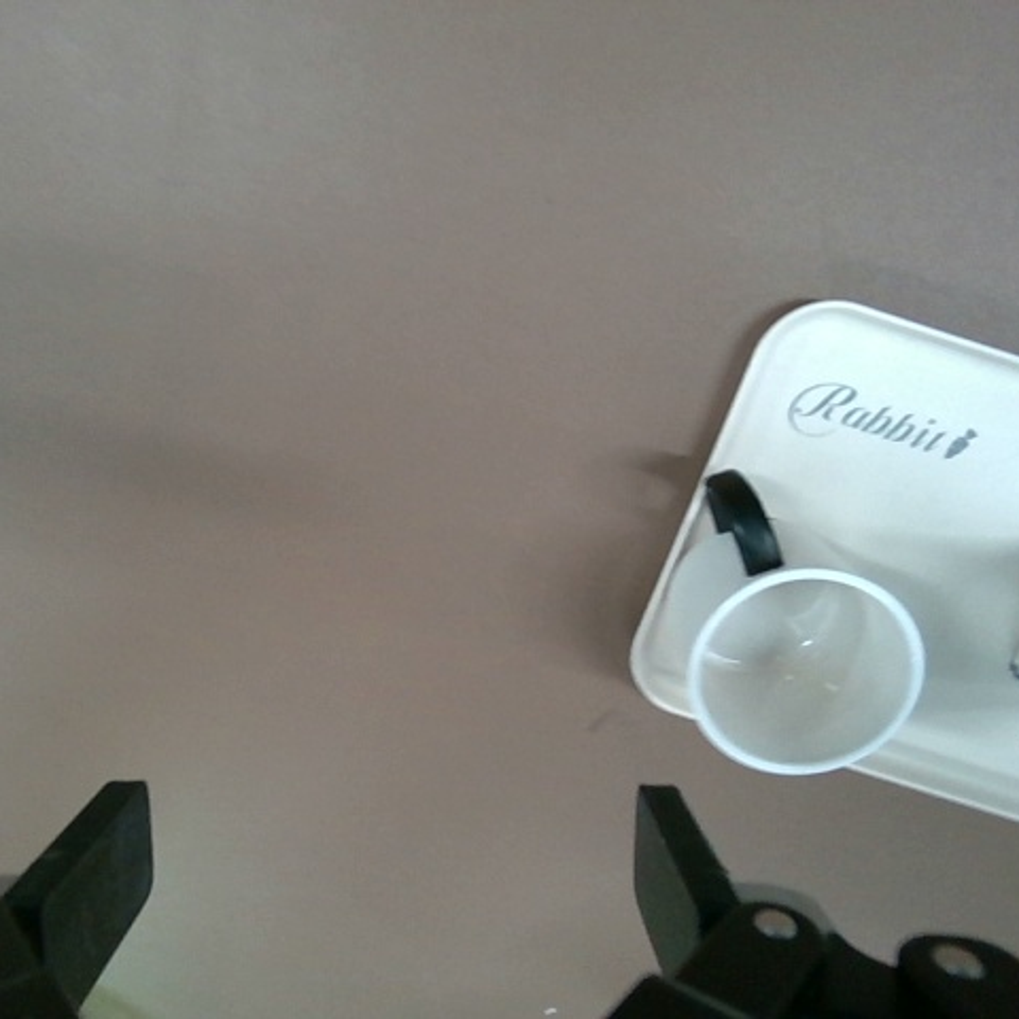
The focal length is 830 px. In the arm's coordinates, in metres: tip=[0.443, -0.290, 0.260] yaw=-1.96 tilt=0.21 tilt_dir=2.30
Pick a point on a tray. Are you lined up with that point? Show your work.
Tray: at (950, 457)
Spot straight below the gripper: (470, 498)
Error right in the image ≈ 0.231 m
Error up in the image ≈ 0.021 m
Image right, in the arm's axes = (cos(yaw), sin(yaw)) = (cos(-1.96), sin(-1.96)) = (-0.379, -0.925)
Image up, in the arm's axes = (-sin(yaw), cos(yaw)) = (0.925, -0.379)
Move = error right · image right + error up · image up = 0.231 · (-0.379, -0.925) + 0.021 · (0.925, -0.379) = (-0.068, -0.222) m
New position = tip + move = (0.443, -0.290) + (-0.068, -0.222) = (0.375, -0.512) m
Length of the move = √((-0.068)² + (-0.222)²) = 0.232 m
Lined up (within 0.02 m)? 0.232 ≥ 0.02, so no
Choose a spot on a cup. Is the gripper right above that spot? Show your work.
Cup: at (803, 652)
Spot straight below the gripper: (470, 498)
Error right in the image ≈ 0.172 m
Error up in the image ≈ -0.082 m
Image right, in the arm's axes = (cos(yaw), sin(yaw)) = (cos(-1.96), sin(-1.96)) = (-0.379, -0.925)
Image up, in the arm's axes = (-sin(yaw), cos(yaw)) = (0.925, -0.379)
Move = error right · image right + error up · image up = 0.172 · (-0.379, -0.925) + (-0.082) · (0.925, -0.379) = (-0.141, -0.128) m
New position = tip + move = (0.443, -0.290) + (-0.141, -0.128) = (0.302, -0.418) m
Length of the move = √((-0.141)² + (-0.128)²) = 0.190 m
Lined up (within 0.02 m)? 0.190 ≥ 0.02, so no
